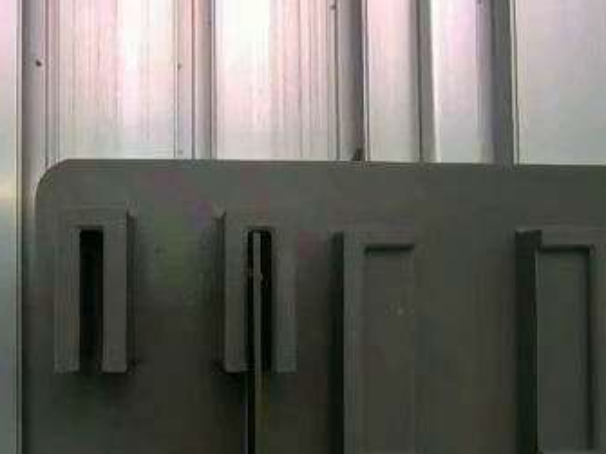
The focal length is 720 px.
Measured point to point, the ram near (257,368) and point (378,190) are 5.6 centimeters apart.
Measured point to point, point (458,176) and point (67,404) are 11.2 centimeters apart.
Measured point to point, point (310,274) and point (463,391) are 4.8 centimeters apart.
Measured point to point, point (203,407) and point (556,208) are 10.2 centimeters apart.
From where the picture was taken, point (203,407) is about 17.1 centimeters away.
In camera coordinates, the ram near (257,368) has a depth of 15.4 centimeters.
